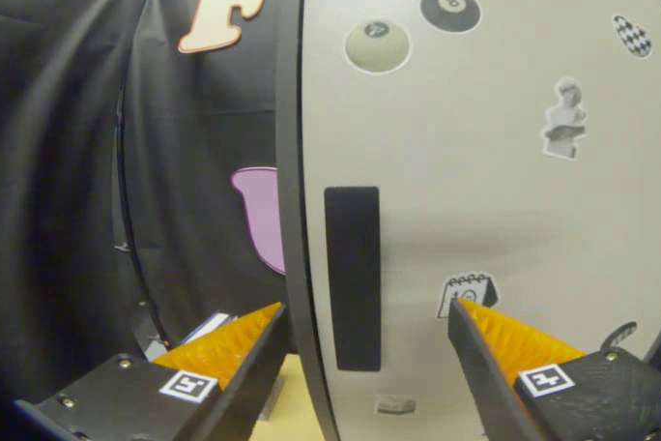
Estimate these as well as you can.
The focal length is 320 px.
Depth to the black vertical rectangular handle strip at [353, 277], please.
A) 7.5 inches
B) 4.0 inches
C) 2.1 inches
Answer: A
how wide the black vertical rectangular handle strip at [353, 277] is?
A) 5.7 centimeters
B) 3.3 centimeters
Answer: B
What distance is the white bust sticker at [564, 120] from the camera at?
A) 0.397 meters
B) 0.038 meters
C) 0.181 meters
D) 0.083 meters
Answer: C
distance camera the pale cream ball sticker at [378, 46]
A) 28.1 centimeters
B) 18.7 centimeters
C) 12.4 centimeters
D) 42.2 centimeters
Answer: B
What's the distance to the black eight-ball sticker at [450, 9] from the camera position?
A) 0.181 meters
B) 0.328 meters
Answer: A
